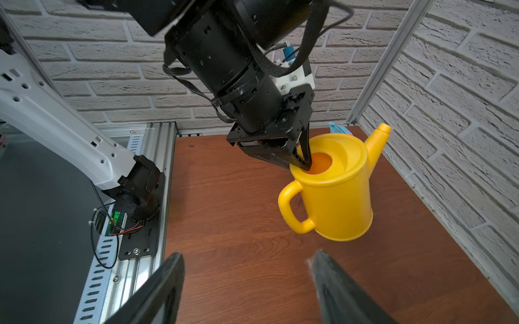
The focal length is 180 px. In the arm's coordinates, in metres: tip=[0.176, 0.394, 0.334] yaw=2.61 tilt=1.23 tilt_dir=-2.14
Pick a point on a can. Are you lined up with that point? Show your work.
Can: at (334, 196)
Going straight down, the gripper lands at: (231, 321)
Error right in the picture ≈ 0.105 m
Error up in the picture ≈ 0.088 m
Picture right, in the arm's axes = (cos(yaw), sin(yaw)) = (cos(2.61), sin(2.61)) = (-0.862, 0.507)
Picture up, in the arm's axes = (-sin(yaw), cos(yaw)) = (-0.507, -0.862)
Move = error right × picture right + error up × picture up = 0.105 × (-0.862, 0.507) + 0.088 × (-0.507, -0.862) = (-0.135, -0.023) m
Target = tip + move = (0.176, 0.394) + (-0.135, -0.023) = (0.041, 0.371) m
Distance to move = √((-0.135)² + (-0.023)²) = 0.137 m
Lined up (within 0.02 m)? 0.137 ≥ 0.02, so no
